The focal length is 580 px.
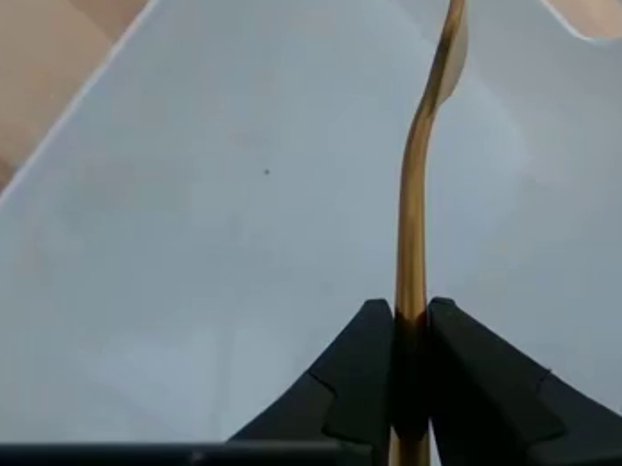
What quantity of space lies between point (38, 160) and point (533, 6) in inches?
7.13

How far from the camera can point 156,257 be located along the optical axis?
0.587ft

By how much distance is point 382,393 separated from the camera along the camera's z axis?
0.231 feet

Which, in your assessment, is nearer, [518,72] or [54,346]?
[54,346]

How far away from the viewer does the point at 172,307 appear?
0.594 ft

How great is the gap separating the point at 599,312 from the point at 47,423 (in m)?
0.20

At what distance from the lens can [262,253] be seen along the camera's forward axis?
0.19 meters

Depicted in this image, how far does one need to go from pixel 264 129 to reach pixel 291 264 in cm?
4.4

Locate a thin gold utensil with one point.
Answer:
[422, 149]

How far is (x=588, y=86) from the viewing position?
227 mm

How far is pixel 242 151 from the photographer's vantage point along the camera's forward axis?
0.18 m

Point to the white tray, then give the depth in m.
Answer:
[187, 219], 0.181 m

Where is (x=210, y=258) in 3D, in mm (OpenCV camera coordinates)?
(-30, 8, 184)

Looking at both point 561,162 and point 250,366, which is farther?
point 561,162

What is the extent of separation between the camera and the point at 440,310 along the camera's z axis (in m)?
0.10

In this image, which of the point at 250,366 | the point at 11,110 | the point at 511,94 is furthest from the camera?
the point at 511,94

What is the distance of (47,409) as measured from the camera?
17.2 cm

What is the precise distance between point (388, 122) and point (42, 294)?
0.391 ft

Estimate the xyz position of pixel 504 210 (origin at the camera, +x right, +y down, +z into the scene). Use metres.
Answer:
(0.074, -0.009, 0.217)
